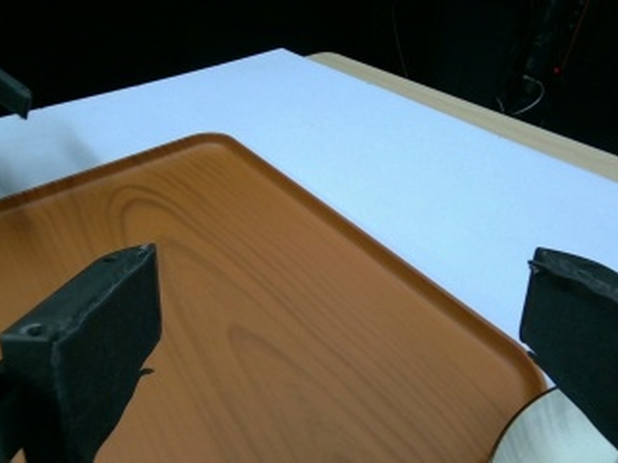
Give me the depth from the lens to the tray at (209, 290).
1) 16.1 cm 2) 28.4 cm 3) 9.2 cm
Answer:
2
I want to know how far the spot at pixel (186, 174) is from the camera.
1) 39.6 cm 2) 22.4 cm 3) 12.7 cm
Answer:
1
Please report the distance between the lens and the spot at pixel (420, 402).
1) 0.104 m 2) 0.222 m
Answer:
2
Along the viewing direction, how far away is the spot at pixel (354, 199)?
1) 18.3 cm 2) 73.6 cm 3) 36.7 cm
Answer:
3
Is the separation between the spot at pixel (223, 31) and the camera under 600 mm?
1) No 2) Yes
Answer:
1
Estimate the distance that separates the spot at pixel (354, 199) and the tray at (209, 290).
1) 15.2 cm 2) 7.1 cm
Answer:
1
